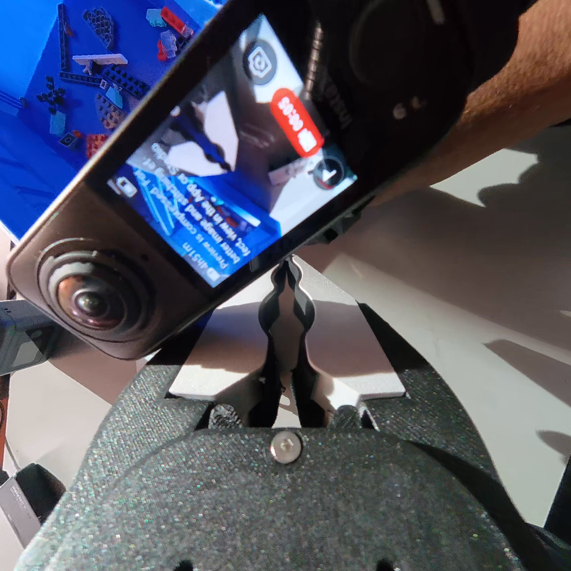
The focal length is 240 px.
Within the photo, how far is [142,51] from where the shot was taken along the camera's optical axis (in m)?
0.235

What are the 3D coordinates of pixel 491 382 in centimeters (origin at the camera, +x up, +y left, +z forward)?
(-7.3, -15.7, 18.2)

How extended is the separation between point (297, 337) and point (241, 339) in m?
0.143

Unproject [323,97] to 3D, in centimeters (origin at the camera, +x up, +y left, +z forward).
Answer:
(3.4, -0.7, 4.3)

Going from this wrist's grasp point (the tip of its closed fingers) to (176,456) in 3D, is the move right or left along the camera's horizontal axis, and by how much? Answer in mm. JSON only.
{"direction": "left", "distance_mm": 22}

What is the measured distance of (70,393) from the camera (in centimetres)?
29.4

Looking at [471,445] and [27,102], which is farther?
[27,102]

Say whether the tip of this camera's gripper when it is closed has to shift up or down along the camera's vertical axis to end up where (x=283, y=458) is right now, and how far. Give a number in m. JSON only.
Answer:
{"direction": "down", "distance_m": 0.054}

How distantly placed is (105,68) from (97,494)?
35.5cm

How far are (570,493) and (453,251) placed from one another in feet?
0.686

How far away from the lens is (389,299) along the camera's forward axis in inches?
7.77

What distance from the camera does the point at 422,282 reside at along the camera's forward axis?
0.190m

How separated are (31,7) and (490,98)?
0.428 meters

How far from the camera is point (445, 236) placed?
0.184 metres

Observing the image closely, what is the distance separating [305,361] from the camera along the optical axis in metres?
0.075

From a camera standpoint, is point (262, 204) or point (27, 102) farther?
point (27, 102)

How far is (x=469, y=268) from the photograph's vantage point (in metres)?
0.182

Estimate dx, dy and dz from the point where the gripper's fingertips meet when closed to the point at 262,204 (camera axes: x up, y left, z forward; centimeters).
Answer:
(0.1, 0.5, -10.1)

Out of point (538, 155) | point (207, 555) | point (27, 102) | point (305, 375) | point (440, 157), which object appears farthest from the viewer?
point (27, 102)

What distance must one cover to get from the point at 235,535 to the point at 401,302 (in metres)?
0.188

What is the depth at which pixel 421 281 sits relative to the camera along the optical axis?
19.1cm

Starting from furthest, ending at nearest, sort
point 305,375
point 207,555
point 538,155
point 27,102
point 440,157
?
1. point 27,102
2. point 538,155
3. point 440,157
4. point 305,375
5. point 207,555

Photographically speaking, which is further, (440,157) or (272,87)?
(440,157)

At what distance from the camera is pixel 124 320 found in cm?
6.1

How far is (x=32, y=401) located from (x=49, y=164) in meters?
0.295

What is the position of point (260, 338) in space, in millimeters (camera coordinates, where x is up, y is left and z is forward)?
(-18, 9, 81)

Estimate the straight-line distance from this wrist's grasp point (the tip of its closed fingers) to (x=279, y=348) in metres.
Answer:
0.103
